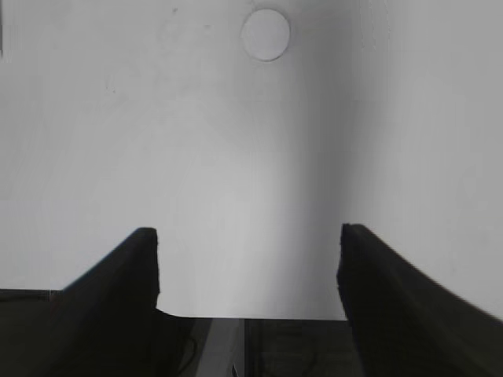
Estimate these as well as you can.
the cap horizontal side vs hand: right
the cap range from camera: 316 mm
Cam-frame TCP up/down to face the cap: up
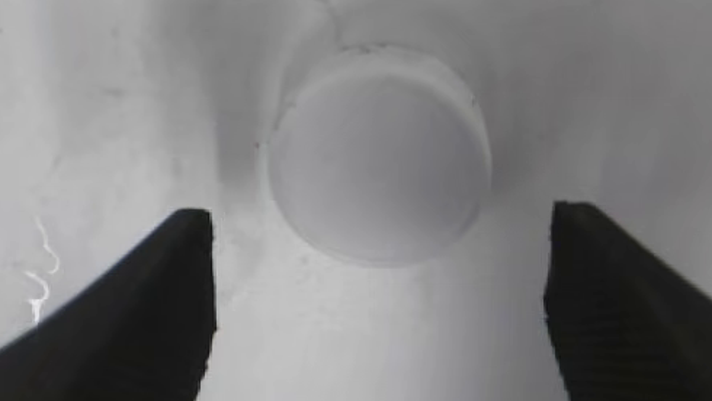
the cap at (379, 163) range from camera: 121 mm
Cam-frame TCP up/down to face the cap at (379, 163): up
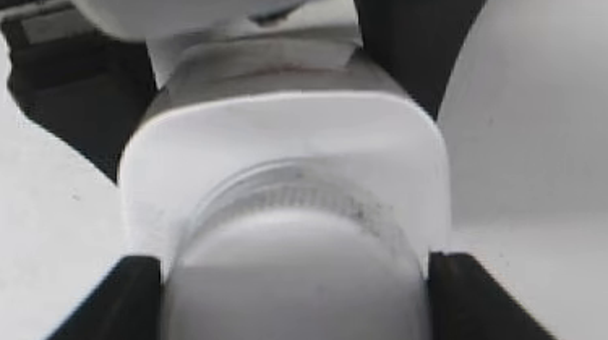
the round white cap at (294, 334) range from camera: 106 mm
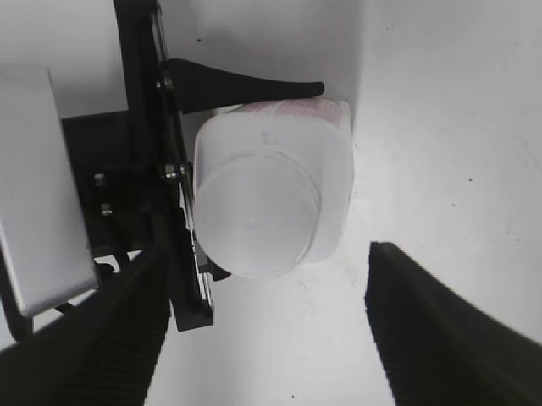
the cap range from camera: 122 mm
